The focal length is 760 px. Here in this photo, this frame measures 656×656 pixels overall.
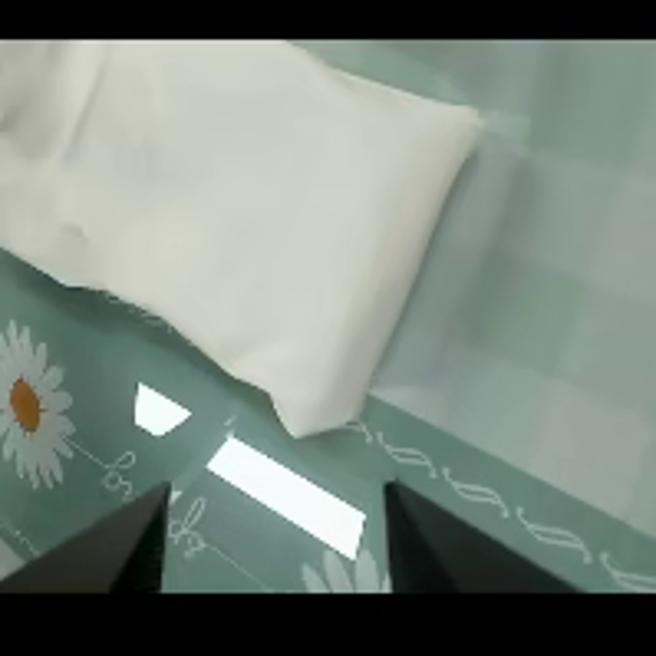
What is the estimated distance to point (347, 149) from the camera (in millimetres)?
314

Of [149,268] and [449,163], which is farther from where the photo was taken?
[149,268]

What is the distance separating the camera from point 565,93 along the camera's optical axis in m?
0.273

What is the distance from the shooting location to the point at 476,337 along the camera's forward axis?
31.1 centimetres

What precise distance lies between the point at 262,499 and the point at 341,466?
6.3 centimetres

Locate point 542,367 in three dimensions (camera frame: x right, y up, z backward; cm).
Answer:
(8.1, -1.5, -29.4)

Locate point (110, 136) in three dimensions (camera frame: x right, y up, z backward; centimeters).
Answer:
(-11.8, 10.4, -40.7)

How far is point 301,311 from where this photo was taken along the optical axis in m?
0.337

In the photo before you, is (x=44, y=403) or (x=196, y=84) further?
(x=44, y=403)

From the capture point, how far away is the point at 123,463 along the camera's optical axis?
479mm

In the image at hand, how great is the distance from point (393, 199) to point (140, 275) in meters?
0.158

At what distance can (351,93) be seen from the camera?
31.5 cm

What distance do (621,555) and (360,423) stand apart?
0.120 metres

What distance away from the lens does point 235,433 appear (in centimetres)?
40.6

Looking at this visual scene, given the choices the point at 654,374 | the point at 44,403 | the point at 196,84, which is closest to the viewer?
the point at 654,374

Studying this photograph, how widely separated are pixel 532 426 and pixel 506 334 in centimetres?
3.7

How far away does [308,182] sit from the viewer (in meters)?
0.327

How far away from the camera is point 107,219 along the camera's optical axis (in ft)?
1.357

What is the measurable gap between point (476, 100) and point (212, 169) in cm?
13.1

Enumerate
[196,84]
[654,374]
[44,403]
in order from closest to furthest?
[654,374] < [196,84] < [44,403]

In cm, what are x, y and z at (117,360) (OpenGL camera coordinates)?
(-13.2, -2.1, -46.4)

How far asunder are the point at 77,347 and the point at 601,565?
342 millimetres

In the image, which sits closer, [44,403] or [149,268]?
[149,268]
